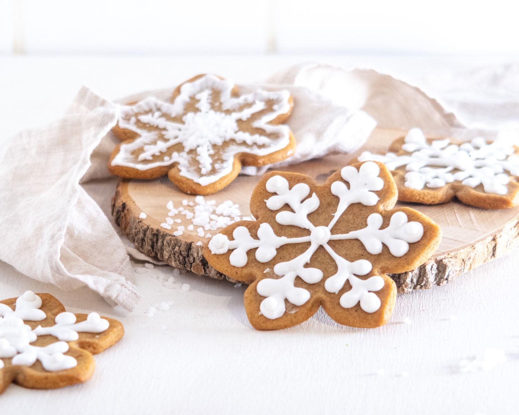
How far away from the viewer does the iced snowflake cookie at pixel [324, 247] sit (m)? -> Around 0.336m.
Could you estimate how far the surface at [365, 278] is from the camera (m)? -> Around 0.324m.
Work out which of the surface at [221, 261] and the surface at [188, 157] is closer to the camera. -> The surface at [221, 261].
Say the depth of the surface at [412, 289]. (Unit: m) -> Around 0.342m.
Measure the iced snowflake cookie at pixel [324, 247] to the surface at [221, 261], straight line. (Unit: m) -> Around 0.040m.
